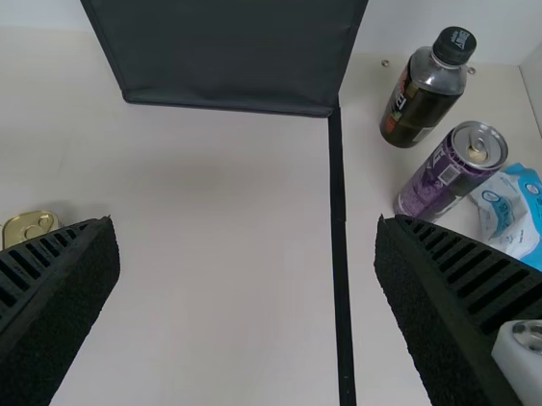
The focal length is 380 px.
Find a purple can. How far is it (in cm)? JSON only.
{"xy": [446, 174], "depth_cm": 36.9}
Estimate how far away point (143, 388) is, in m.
0.380
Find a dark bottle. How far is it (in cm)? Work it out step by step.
Position in the image: (425, 91)
Edge pixels: (398, 146), (461, 28)
Apparent size = sqrt((461 - 398)**2 + (146 - 28)**2) = 134 px
Physical size ~ 16.3 cm
Distance = focal length * physical size / apparent size = 380 * 16.3 / 134 = 46.2 cm
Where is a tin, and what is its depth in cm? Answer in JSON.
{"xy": [29, 227], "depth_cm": 39.7}
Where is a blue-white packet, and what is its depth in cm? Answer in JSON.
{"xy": [518, 216], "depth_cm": 42.7}
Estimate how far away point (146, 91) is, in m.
0.513
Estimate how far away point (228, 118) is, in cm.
52.7
